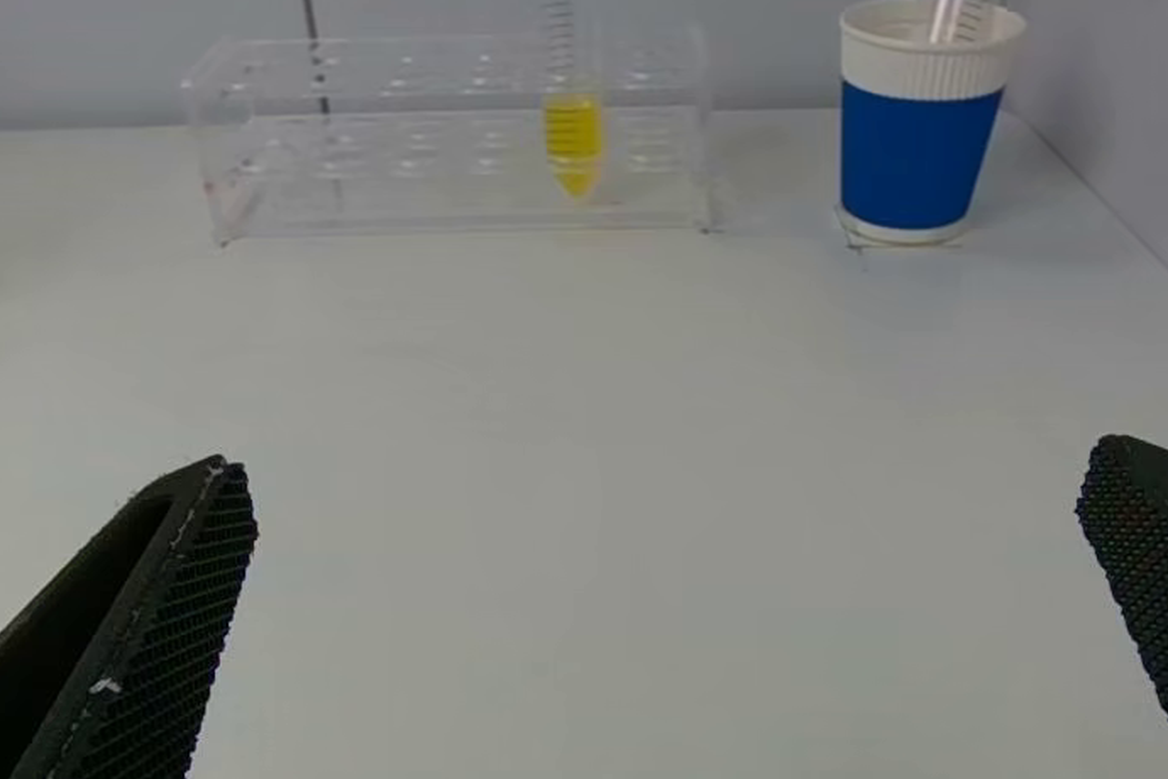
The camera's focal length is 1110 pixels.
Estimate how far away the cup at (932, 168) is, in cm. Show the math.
Actual size ≈ 8.7 cm
Edge pixels: (932, 43), (932, 241)
Apparent size = 241 - 43 = 198 px
Depth = focal length × actual size / apparent size = 1110 × 8.7 / 198 = 48.8 cm
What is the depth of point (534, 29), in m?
0.648
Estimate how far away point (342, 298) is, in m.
0.470
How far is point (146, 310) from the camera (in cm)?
46.7
